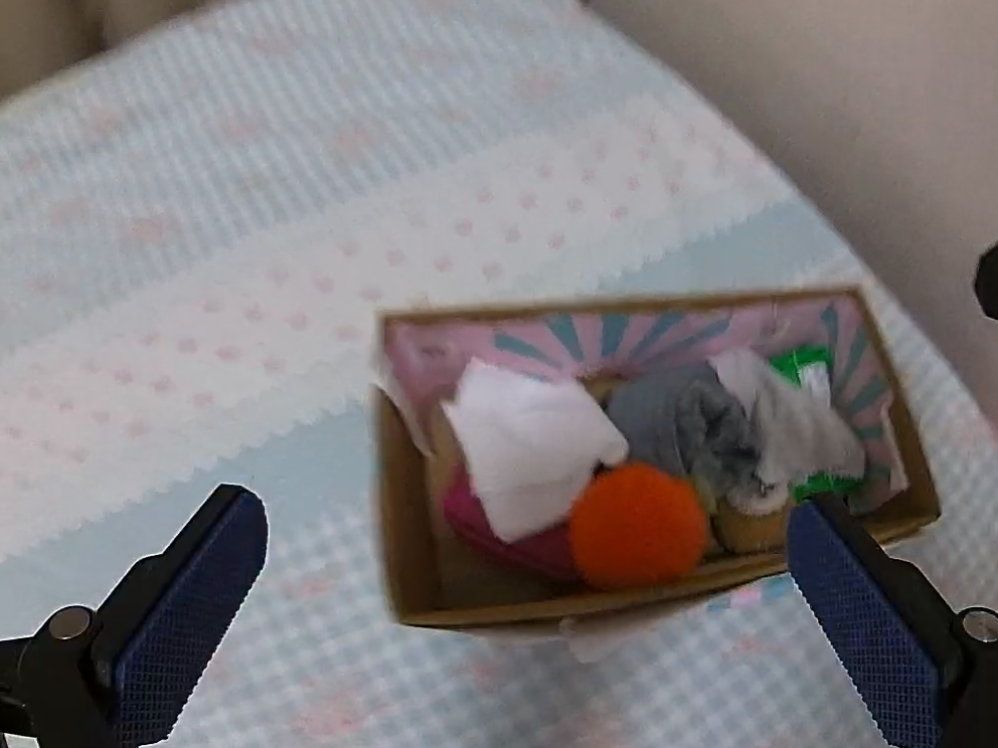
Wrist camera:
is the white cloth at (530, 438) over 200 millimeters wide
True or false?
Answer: false
